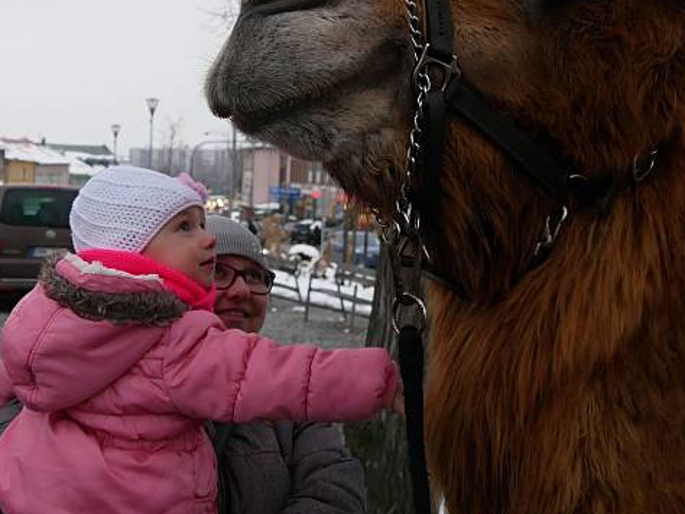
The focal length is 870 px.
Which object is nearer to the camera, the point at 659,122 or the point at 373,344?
the point at 659,122

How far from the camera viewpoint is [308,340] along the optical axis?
15.2 m

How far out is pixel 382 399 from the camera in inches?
71.4

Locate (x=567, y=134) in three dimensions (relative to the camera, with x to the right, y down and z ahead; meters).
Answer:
(0.39, -0.21, 1.50)

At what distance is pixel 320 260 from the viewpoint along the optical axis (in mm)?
22695

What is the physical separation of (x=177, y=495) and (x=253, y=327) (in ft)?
2.82

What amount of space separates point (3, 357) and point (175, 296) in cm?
44

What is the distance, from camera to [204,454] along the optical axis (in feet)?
6.78

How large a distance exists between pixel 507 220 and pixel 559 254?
107 mm

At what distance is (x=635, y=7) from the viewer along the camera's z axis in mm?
1486

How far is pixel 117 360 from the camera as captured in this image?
1.90 meters

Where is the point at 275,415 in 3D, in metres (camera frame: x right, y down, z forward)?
(-0.14, 0.33, 1.85)

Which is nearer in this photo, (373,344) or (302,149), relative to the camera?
(302,149)

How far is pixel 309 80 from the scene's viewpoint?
1.46 metres

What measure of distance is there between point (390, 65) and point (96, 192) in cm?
98

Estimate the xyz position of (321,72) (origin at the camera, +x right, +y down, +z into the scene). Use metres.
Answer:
(-0.04, -0.31, 1.46)

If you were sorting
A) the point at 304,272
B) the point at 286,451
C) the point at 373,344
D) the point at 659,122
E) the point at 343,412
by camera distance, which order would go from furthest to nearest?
the point at 304,272 → the point at 373,344 → the point at 286,451 → the point at 343,412 → the point at 659,122

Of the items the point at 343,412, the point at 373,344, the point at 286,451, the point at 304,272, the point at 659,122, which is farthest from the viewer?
the point at 304,272

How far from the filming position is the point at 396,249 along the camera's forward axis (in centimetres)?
156

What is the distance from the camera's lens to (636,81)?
4.83ft

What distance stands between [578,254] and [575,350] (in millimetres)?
168

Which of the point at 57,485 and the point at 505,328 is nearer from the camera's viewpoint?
the point at 505,328

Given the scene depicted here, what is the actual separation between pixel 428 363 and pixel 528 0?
767 millimetres
